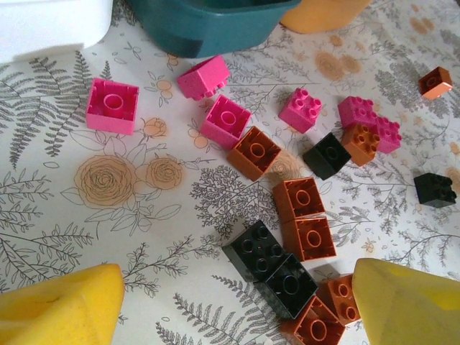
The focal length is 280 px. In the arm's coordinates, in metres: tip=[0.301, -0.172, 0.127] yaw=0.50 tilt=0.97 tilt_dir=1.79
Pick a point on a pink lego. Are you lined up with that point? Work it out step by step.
Pink lego: at (112, 102)
Spot straight below the gripper: (175, 294)
Error right in the image ≈ -0.060 m
Error up in the image ≈ 0.125 m
Image right, in the arm's axes = (cos(yaw), sin(yaw)) = (cos(0.50), sin(0.50)) = (0.878, 0.479)
Image up, in the arm's axes = (-sin(yaw), cos(yaw)) = (-0.479, 0.878)
Move = error right × image right + error up × image up = -0.060 × (0.878, 0.479) + 0.125 × (-0.479, 0.878) = (-0.113, 0.081) m
Target = tip + move = (0.301, -0.172) + (-0.113, 0.081) = (0.188, -0.091) m
Length of the move = √((-0.113)² + 0.081²) = 0.139 m
Lined up (within 0.02 m)? 0.139 ≥ 0.02, so no
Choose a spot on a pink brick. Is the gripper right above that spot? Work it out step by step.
Pink brick: at (226, 121)
Spot straight below the gripper: (175, 294)
Error right in the image ≈ 0.028 m
Error up in the image ≈ 0.134 m
Image right, in the arm's axes = (cos(yaw), sin(yaw)) = (cos(0.50), sin(0.50)) = (0.878, 0.479)
Image up, in the arm's axes = (-sin(yaw), cos(yaw)) = (-0.479, 0.878)
Move = error right × image right + error up × image up = 0.028 × (0.878, 0.479) + 0.134 × (-0.479, 0.878) = (-0.040, 0.131) m
Target = tip + move = (0.301, -0.172) + (-0.040, 0.131) = (0.261, -0.041) m
Length of the move = √((-0.040)² + 0.131²) = 0.137 m
Lined up (within 0.02 m)? 0.137 ≥ 0.02, so no
